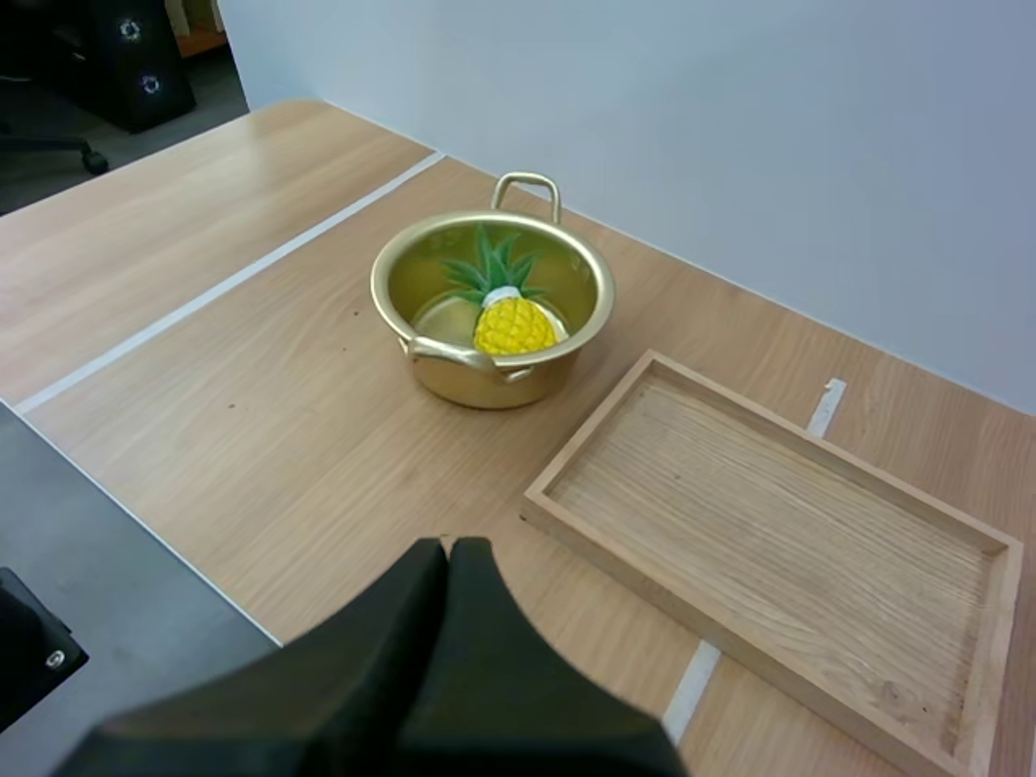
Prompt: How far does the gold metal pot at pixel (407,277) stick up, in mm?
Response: 90

